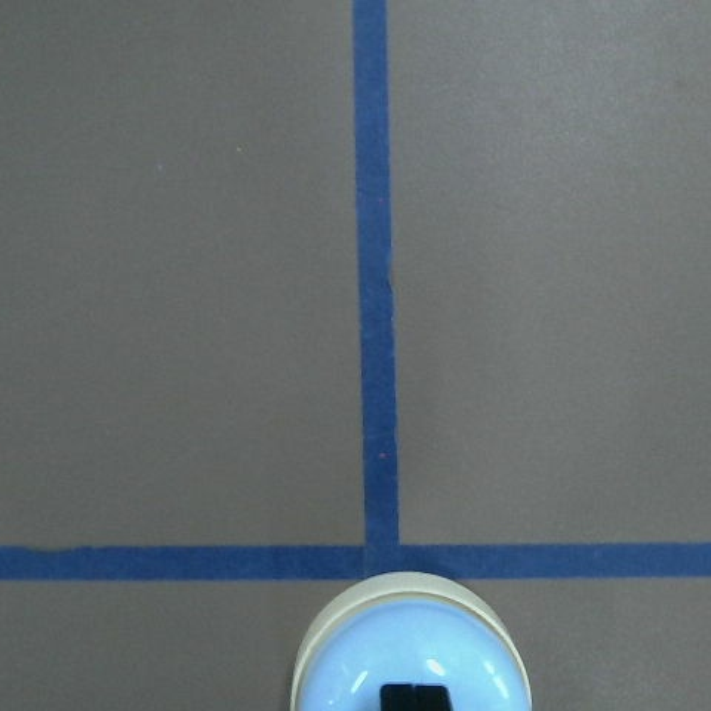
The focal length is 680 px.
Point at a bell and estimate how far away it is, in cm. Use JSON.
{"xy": [411, 640], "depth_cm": 16.2}
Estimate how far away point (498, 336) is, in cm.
19.6
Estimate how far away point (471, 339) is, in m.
0.196
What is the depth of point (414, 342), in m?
0.196
